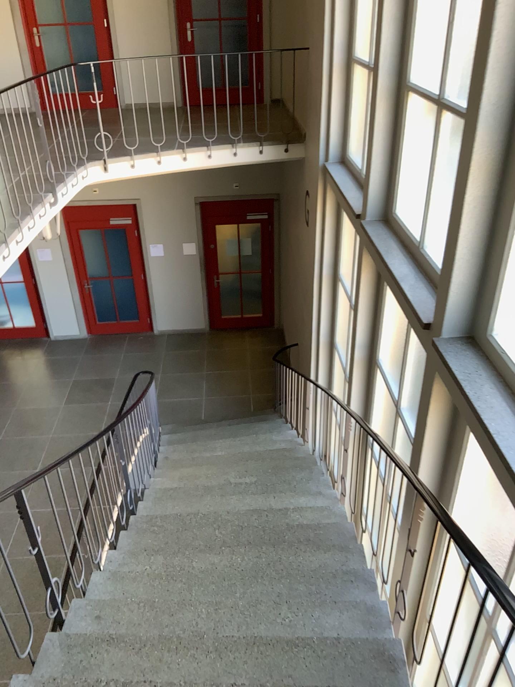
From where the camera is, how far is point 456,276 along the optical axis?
2602 mm

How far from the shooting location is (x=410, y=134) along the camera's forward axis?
3.64m

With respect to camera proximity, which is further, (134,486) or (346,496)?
(134,486)

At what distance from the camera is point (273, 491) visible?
186 inches

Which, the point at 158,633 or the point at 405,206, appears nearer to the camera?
the point at 158,633

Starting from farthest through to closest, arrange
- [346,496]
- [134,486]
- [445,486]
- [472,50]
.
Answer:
[134,486], [346,496], [445,486], [472,50]

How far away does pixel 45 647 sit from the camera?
2.52 meters

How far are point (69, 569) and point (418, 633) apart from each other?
1733 millimetres

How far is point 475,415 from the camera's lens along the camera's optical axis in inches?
90.5

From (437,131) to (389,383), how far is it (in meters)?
1.84

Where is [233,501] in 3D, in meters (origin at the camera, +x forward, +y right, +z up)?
(4.50, -0.18, -1.30)

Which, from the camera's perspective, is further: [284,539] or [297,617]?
[284,539]

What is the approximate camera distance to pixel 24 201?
4293 mm

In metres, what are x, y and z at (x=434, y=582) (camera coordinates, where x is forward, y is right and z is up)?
(2.18, 0.68, -0.94)

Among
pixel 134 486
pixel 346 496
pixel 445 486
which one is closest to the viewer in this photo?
pixel 445 486

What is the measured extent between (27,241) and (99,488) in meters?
2.05

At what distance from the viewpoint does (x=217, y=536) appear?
3.85 m

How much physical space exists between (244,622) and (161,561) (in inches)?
34.3

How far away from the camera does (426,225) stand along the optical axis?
3.34 m

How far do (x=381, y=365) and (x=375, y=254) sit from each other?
848 mm

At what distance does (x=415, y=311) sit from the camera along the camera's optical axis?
3.05m

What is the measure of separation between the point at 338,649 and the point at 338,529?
1410 millimetres

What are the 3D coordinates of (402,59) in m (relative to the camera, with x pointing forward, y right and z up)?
(3.69, 0.94, 1.78)
